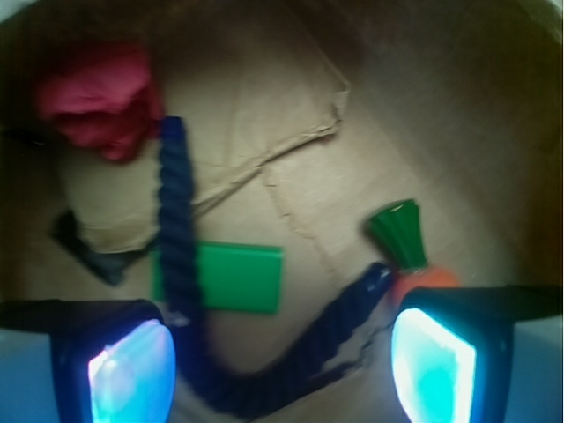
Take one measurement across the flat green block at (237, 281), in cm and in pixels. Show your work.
Actual span ~ 3.1 cm
Endpoints: (236, 310), (240, 245)
Span in pixels = sqrt((240 - 236)**2 + (310 - 245)**2) = 65 px
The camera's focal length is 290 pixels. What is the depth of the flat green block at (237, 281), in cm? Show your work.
Distance = focal length * actual span / span in pixels = 290 * 3.1 / 65 = 13.8 cm
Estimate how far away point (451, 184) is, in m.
0.145
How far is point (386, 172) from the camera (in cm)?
14.9
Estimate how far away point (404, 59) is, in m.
0.137
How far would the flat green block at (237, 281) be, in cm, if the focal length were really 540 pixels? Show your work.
Distance = focal length * actual span / span in pixels = 540 * 3.1 / 65 = 25.8 cm
